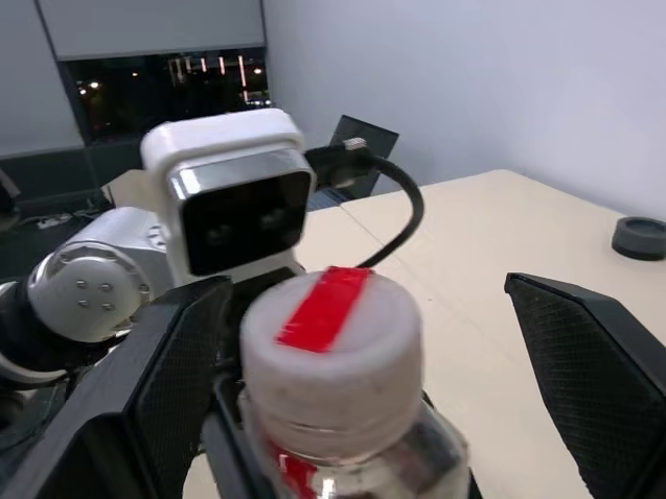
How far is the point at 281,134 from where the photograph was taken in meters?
0.127

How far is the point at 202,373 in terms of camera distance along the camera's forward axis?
0.081 m

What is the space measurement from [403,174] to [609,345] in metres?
0.108

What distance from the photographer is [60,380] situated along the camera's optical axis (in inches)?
9.20

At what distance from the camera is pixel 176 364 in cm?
6.9

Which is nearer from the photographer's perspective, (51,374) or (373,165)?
(373,165)

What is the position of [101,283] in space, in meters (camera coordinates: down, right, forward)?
(0.017, -0.112, 0.199)

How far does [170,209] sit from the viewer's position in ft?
0.374

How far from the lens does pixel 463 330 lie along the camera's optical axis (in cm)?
42.9

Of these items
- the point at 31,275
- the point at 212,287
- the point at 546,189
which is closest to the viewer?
the point at 212,287

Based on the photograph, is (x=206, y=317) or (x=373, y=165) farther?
(x=373, y=165)

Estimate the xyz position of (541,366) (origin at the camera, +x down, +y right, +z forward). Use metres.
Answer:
(0.025, 0.044, 0.089)

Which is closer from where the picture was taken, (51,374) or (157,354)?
(157,354)

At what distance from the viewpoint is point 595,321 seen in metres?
0.072

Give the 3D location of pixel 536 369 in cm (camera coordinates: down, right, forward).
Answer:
(2.6, 4.5, 9.2)

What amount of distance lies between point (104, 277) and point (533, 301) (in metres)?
0.187

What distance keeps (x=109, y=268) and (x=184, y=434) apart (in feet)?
0.499

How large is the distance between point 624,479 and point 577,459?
0.011m

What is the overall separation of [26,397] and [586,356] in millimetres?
285

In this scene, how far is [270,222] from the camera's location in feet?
0.425

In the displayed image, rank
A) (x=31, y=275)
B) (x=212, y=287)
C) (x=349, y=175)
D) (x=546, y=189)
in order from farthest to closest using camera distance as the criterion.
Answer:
(x=546, y=189), (x=31, y=275), (x=349, y=175), (x=212, y=287)

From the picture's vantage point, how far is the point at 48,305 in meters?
0.203

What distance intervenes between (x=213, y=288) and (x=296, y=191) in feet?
0.155
